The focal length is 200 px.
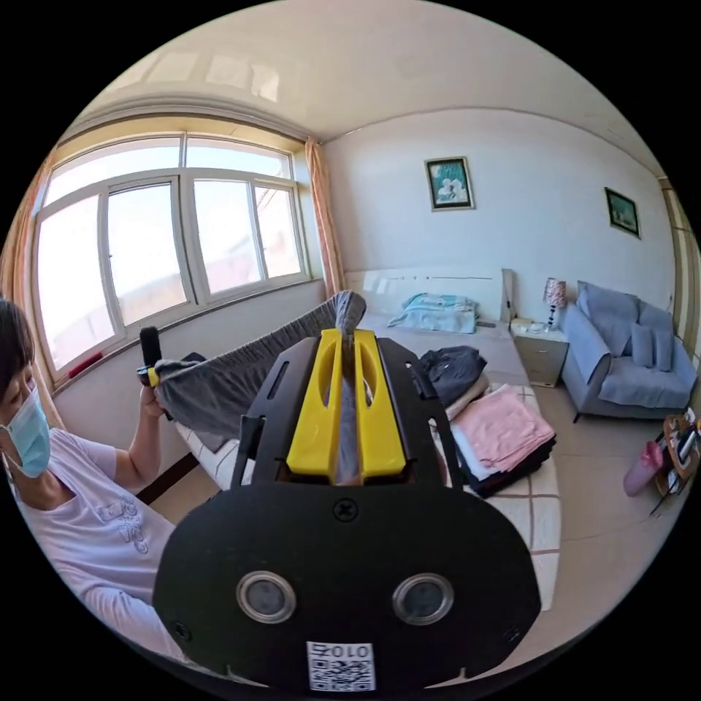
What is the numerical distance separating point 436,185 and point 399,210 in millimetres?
477

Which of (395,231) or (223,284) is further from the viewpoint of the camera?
(395,231)

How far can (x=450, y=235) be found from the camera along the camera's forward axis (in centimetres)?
163.8

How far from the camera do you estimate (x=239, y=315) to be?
1.477m

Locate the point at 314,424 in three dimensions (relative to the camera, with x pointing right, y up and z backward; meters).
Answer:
(-0.013, -0.024, -0.072)

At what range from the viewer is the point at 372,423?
0.236 feet

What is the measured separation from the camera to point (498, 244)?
4.749 feet

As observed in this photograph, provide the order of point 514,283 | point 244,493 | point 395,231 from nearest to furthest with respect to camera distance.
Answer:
point 244,493 < point 514,283 < point 395,231

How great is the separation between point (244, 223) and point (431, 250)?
1861 millimetres

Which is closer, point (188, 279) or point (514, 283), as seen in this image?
point (188, 279)

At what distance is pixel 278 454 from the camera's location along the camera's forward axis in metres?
0.062

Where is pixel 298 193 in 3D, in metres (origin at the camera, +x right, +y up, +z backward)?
(-0.631, 1.982, -1.935)

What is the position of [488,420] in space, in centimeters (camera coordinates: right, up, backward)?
(43.6, -19.4, -54.3)

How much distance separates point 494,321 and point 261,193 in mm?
2684

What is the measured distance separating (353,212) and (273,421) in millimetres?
2539

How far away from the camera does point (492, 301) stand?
5.405 ft

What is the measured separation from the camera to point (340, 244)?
2.213 meters

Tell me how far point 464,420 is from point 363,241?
84.38 inches

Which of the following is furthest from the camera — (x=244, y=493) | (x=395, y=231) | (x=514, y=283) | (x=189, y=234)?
(x=395, y=231)

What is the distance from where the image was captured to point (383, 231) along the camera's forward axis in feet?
6.342

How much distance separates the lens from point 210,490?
1.103 metres

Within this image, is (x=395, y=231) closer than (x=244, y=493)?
No

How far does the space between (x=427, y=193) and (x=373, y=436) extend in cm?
235.1
